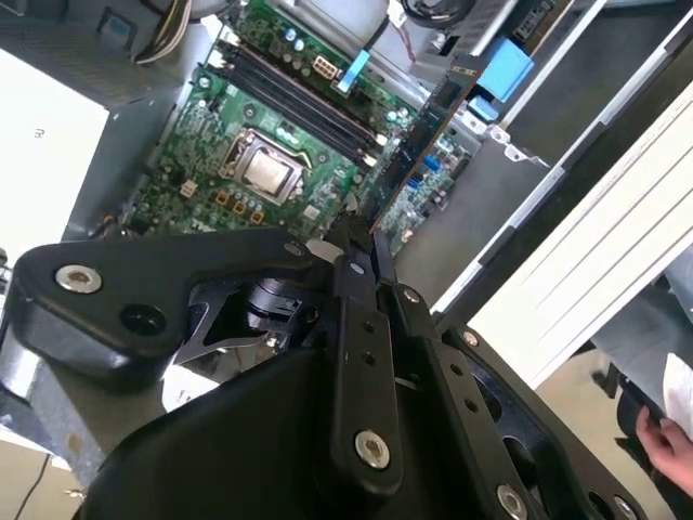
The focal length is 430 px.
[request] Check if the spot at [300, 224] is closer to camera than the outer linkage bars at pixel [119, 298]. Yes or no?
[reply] no
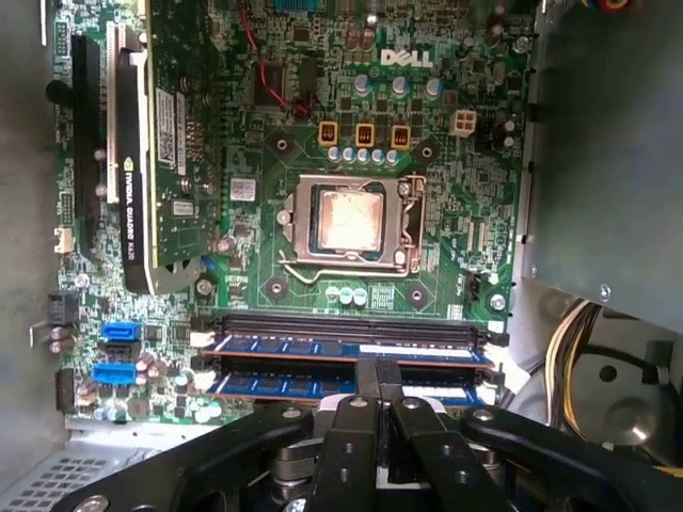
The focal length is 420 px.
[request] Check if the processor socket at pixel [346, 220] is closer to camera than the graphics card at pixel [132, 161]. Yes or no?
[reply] no
